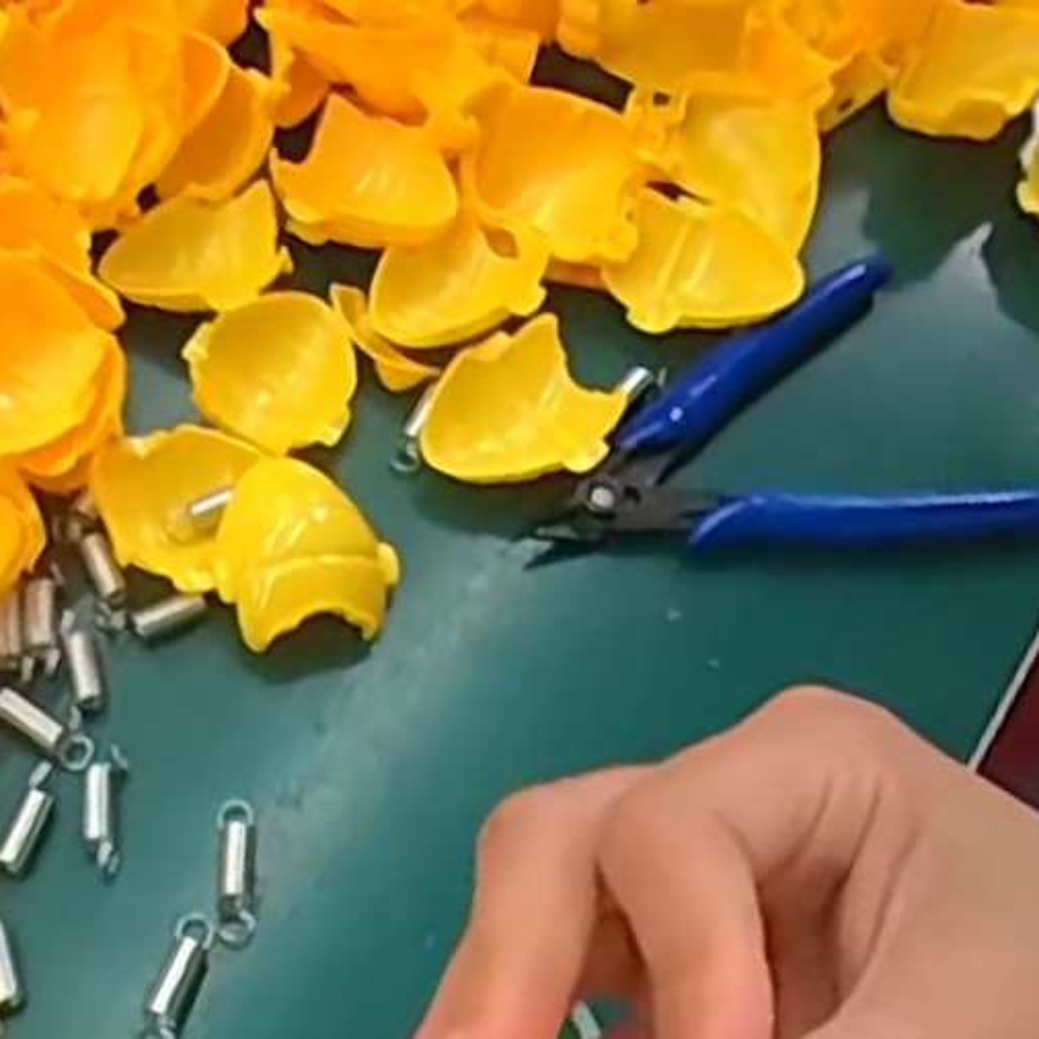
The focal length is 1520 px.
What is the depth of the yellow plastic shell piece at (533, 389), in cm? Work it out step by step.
Opposite edges: (431, 404), (627, 403)
Actual size ~ 4.5 cm
Size in the image = sqrt((627 - 431)**2 + (404 - 403)**2) = 196 px
Depth = focal length * actual size / size in the image = 1520 * 4.5 / 196 = 34.9 cm
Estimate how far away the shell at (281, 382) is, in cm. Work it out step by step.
Opposite edges: (187, 372), (358, 372)
Actual size ~ 4.0 cm
Size in the image = 358 - 187 = 171 px
Depth = focal length * actual size / size in the image = 1520 * 4.0 / 171 = 35.6 cm
